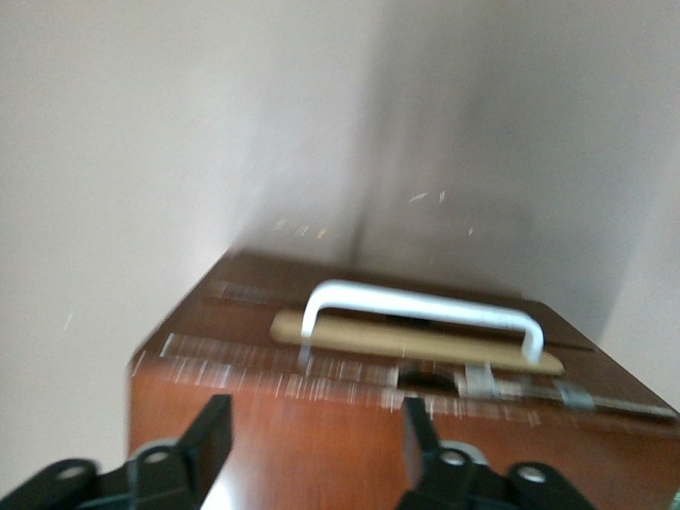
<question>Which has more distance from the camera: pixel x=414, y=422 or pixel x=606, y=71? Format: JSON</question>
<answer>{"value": "pixel x=606, y=71"}</answer>
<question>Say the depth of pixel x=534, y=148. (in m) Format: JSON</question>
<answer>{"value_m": 0.396}</answer>
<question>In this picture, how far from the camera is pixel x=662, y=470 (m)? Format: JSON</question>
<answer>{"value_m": 0.250}</answer>
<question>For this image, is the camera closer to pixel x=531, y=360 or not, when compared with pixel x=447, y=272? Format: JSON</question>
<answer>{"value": true}</answer>
